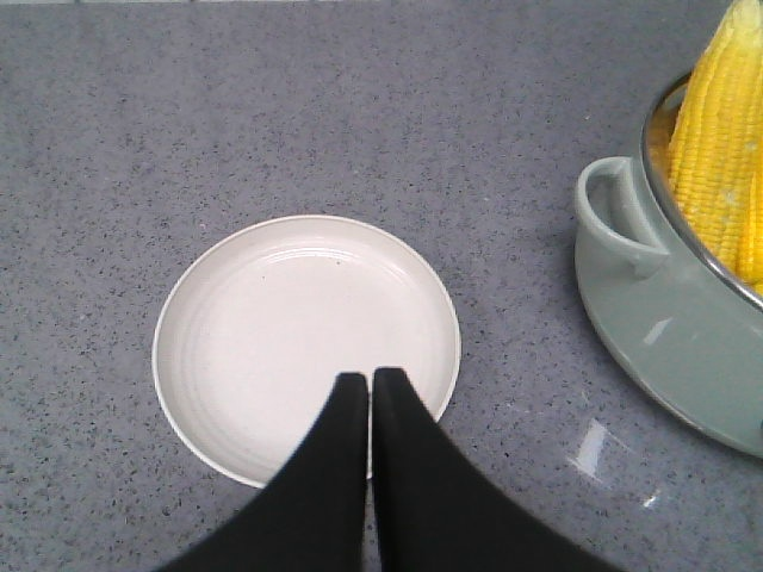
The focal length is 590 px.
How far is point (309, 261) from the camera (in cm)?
43.5
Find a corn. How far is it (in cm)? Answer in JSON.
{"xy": [719, 124], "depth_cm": 33.8}
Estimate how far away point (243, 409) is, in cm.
37.2
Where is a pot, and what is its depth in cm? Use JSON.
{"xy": [674, 316], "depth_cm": 32.3}
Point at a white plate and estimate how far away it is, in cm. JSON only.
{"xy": [298, 300], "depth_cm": 41.8}
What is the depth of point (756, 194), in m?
0.356
